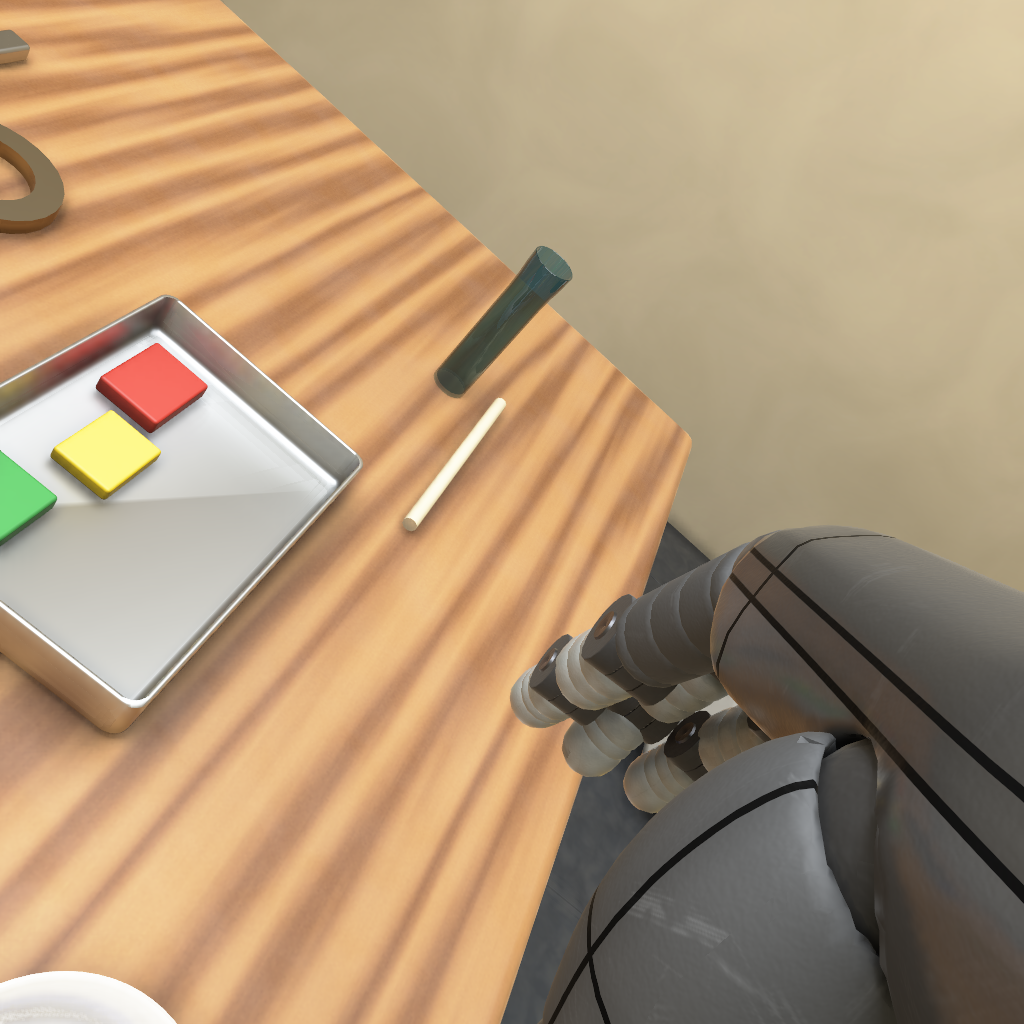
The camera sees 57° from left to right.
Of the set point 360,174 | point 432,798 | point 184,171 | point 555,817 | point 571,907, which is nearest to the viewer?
point 432,798

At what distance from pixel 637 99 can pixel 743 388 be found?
68.8cm

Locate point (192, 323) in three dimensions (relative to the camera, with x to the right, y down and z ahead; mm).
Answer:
(-186, -110, 543)

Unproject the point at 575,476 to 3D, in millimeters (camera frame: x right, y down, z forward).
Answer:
(51, -28, 749)

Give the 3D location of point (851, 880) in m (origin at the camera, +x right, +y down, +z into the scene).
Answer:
(0.025, 0.027, 0.070)

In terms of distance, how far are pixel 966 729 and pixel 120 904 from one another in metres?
0.381

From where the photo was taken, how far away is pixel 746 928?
70 mm

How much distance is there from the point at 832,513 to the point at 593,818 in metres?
1.046

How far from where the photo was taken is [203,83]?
2.438 feet

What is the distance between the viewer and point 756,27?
1.818 meters

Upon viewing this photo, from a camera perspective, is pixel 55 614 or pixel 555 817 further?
pixel 555 817

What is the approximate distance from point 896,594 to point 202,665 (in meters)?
0.413

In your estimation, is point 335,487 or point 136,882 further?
point 335,487

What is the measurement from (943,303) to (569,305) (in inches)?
32.29

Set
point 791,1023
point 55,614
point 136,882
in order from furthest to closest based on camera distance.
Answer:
point 55,614
point 136,882
point 791,1023

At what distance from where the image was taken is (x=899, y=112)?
181.8cm

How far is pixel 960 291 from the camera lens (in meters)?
1.952

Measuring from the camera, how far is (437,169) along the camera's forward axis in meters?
2.163

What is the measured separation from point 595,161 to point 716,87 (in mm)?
292

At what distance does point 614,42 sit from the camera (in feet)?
6.264

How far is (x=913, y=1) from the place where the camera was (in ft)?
5.640

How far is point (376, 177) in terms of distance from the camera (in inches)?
32.62

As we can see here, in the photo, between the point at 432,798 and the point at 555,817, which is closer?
the point at 432,798
